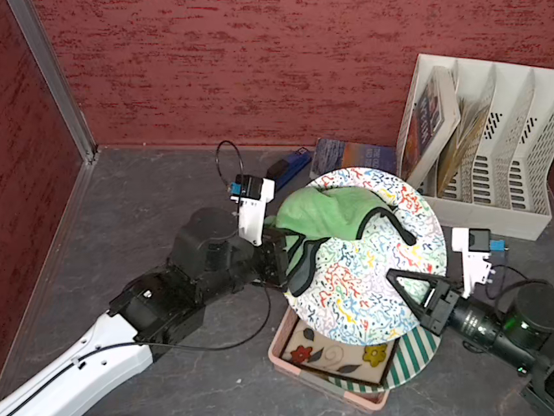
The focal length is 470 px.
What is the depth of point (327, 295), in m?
0.699
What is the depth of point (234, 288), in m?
0.599
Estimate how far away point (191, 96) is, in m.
1.145
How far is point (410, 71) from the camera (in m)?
1.076
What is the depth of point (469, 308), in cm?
59.4
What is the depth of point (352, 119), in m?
1.199
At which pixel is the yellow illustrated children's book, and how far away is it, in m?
(469, 128), 0.959 m
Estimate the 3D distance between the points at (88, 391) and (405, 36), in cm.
88.2
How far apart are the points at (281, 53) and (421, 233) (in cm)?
57.7
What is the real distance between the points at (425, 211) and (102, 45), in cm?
79.9
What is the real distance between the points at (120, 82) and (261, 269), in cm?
70.4
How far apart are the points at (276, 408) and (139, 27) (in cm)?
81.0
